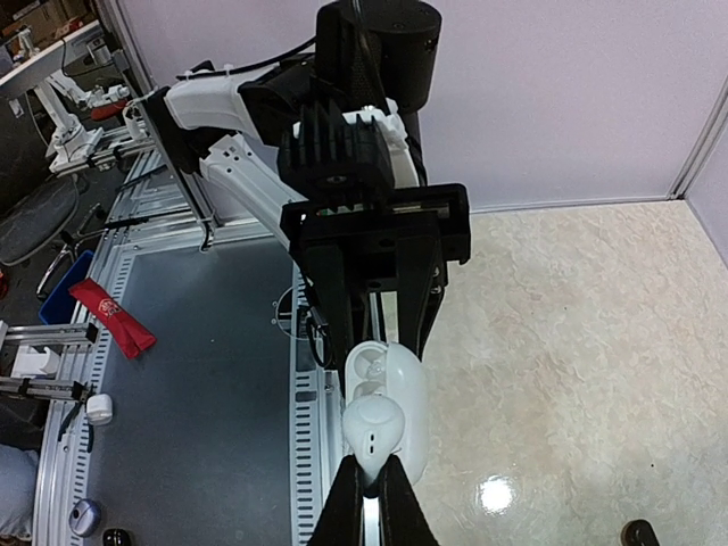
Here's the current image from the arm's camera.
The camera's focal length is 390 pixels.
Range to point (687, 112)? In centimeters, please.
around 52cm
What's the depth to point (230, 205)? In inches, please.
around 26in
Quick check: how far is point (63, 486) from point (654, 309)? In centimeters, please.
around 100cm
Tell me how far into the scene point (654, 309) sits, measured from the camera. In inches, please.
around 20in
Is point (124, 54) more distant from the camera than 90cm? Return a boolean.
false
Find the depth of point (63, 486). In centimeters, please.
around 42cm
